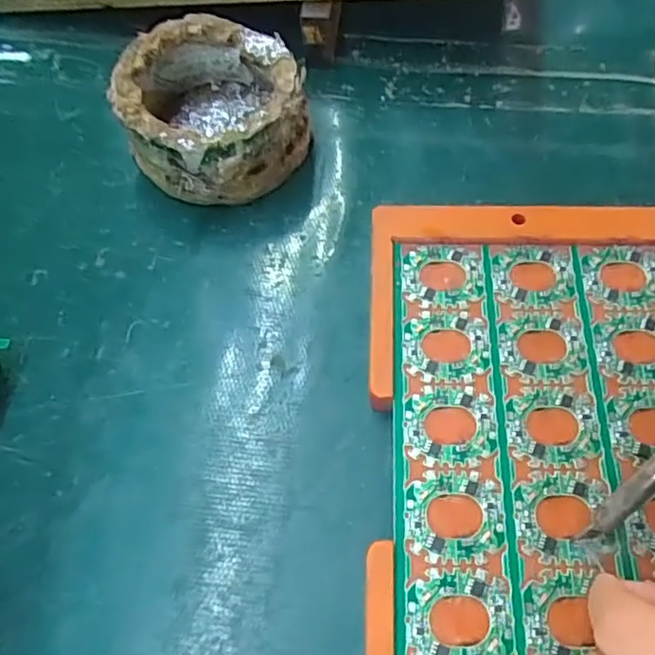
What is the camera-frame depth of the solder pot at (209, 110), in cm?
28.6
